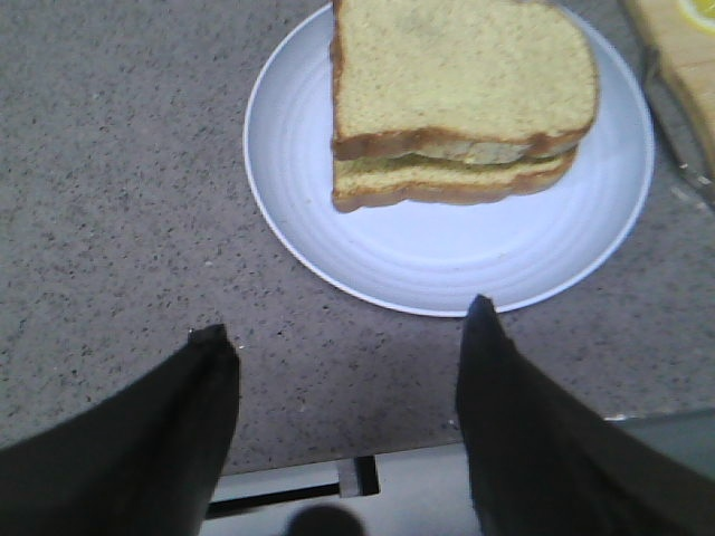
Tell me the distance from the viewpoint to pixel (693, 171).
Approximately 0.314 metres.
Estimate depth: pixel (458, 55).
Approximately 0.291 metres.
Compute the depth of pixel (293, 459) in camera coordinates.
Approximately 0.275 metres.
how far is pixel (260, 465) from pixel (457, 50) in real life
Approximately 0.236 metres.
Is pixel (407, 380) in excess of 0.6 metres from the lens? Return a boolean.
False
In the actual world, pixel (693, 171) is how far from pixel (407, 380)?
Approximately 0.201 metres.
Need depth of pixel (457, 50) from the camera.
Approximately 0.292 metres.
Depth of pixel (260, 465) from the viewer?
Approximately 0.275 metres.
